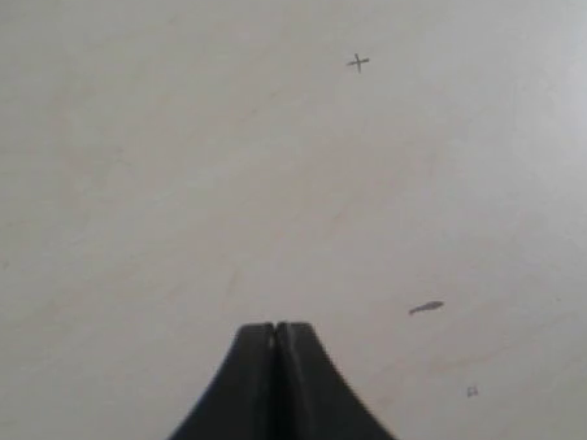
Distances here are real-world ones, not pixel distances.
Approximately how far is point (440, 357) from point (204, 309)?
8.8 centimetres

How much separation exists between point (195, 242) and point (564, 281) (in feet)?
0.48

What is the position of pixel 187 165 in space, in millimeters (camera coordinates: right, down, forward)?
(-40, -21, 241)

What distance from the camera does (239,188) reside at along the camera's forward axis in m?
0.24

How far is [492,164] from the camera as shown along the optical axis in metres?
0.27

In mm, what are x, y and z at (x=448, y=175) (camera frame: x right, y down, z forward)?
(64, -18, 265)

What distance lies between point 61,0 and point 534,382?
23.5cm

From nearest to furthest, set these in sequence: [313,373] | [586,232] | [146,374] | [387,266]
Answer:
[313,373] → [146,374] → [387,266] → [586,232]

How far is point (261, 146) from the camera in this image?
25.1 cm

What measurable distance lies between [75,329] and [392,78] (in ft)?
0.54

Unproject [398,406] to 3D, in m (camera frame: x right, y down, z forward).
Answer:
(0.036, 0.065, 0.228)

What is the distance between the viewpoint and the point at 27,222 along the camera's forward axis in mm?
221

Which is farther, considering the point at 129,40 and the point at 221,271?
the point at 129,40

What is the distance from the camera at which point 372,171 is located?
0.847ft

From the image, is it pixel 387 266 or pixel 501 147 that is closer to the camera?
pixel 387 266

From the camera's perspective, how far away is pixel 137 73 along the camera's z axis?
250mm

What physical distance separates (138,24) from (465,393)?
0.19 meters

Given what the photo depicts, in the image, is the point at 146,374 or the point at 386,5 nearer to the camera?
the point at 146,374

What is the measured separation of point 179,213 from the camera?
23.4cm

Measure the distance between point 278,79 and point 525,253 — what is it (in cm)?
12.2

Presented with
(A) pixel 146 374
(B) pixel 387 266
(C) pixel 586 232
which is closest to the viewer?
(A) pixel 146 374

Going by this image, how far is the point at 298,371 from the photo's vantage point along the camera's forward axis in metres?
0.10

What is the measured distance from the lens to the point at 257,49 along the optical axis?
266mm
